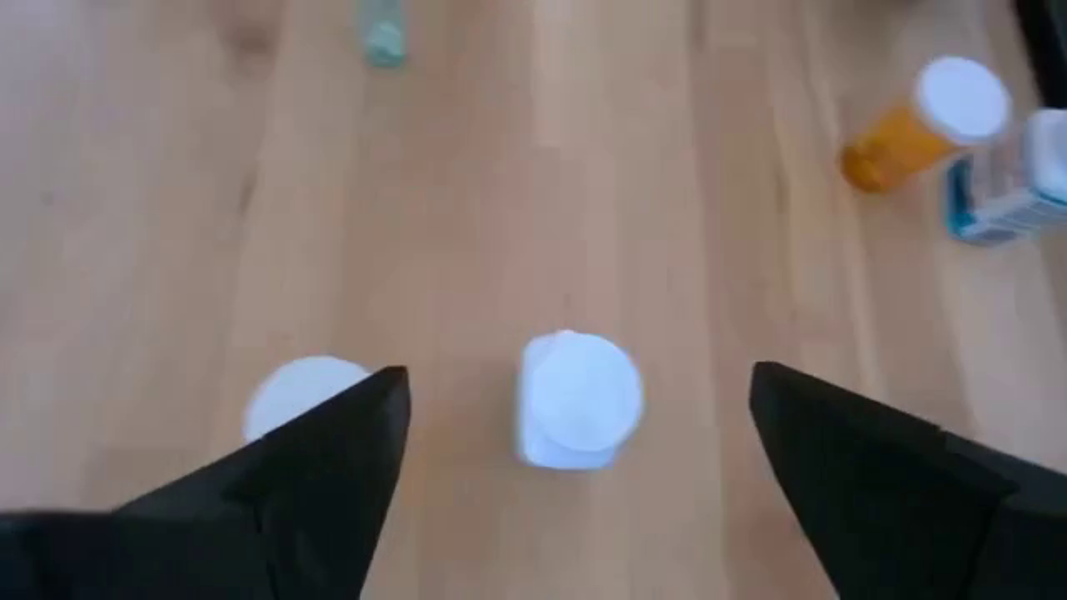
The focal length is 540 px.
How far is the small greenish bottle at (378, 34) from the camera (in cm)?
28.8
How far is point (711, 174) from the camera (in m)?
0.306
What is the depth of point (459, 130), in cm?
29.4
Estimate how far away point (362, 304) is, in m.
0.261
